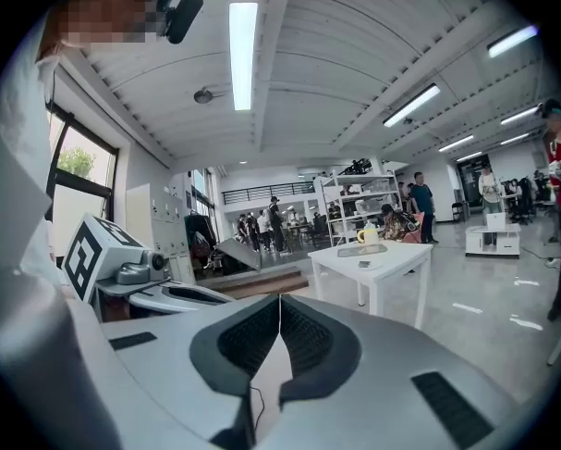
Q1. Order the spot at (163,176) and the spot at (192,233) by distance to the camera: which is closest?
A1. the spot at (163,176)

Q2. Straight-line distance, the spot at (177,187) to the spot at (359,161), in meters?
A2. 7.93 m

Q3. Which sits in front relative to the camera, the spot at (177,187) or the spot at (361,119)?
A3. the spot at (361,119)

